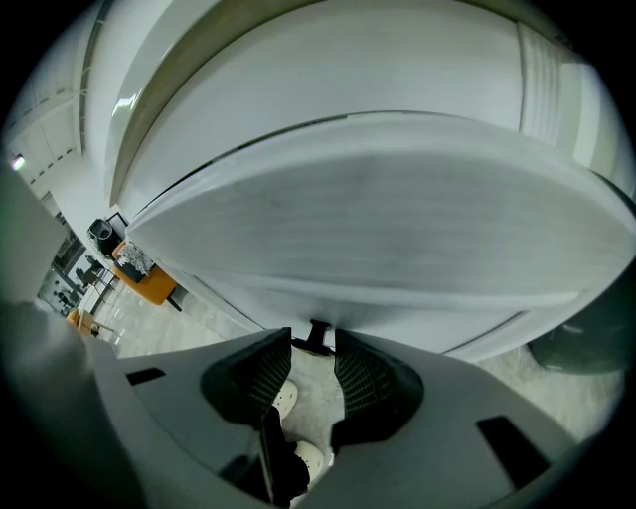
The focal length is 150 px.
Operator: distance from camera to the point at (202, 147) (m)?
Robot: 0.115 m
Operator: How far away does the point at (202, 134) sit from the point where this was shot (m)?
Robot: 0.104 m
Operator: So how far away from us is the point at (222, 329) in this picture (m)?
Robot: 0.719 m
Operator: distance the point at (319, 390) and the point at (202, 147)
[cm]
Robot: 81.0 cm
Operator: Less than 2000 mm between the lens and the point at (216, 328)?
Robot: yep
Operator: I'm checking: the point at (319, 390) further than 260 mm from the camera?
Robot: yep
